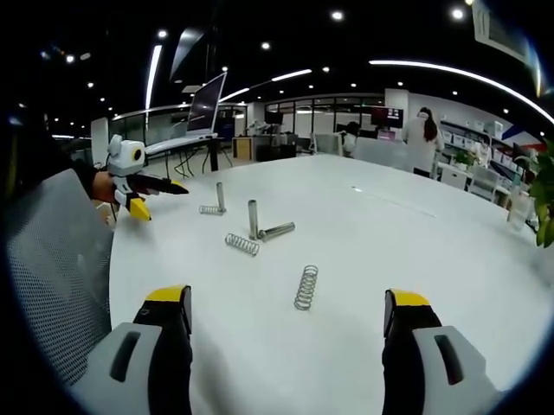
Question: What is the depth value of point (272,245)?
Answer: Approx. 25.1 cm

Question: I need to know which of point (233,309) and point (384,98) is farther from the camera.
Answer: Point (384,98)

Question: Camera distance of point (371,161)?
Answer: Approx. 113.8 cm

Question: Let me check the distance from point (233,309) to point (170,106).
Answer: Approx. 686.2 cm

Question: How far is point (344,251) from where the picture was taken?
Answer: Approx. 23.9 cm

